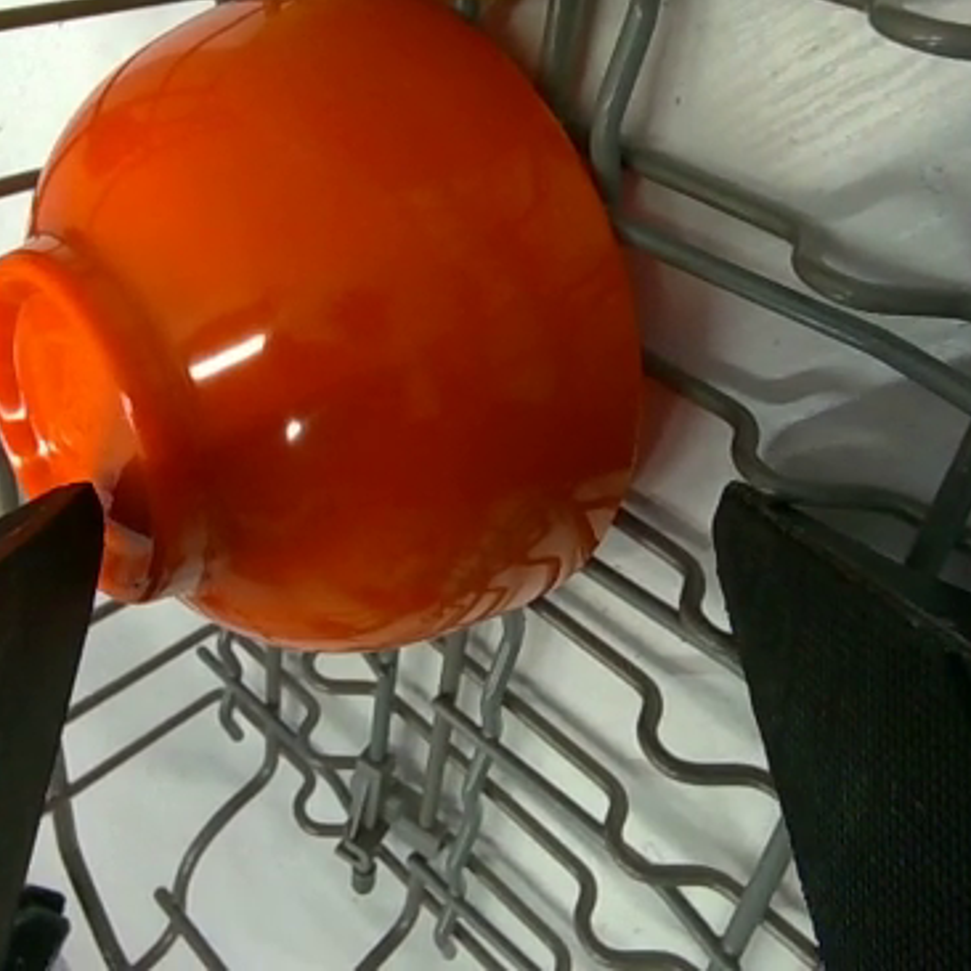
1. Assuming x increases rightward, does the glossy orange bowl at pixel column 311, row 309 have a larger x-coordinate than the image's centre pixel?
A) no B) yes
A)
2. To move the glossy orange bowl at pixel column 311, row 309 to the centre of the picture, should it be slid left or right?
A) right B) left
A)
